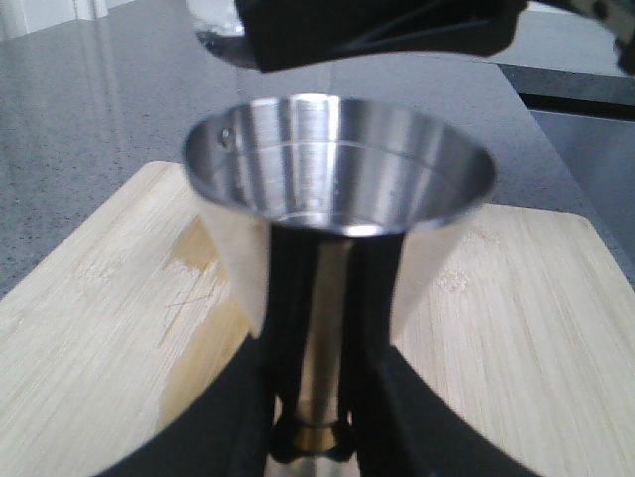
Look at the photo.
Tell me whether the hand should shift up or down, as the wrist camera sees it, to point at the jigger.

up

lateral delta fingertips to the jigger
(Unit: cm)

right 0.4 centimeters

